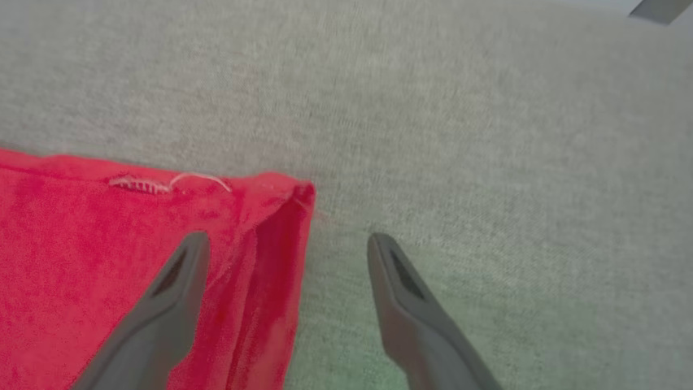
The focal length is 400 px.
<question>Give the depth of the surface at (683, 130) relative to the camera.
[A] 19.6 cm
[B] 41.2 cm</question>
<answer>[A]</answer>
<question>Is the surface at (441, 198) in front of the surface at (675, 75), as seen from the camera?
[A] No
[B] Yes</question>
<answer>[B]</answer>
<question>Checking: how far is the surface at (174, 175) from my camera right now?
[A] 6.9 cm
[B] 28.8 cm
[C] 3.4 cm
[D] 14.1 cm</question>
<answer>[D]</answer>
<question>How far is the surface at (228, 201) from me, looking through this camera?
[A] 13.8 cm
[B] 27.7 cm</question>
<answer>[A]</answer>
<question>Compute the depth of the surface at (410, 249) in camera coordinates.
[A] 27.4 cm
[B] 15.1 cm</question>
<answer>[B]</answer>
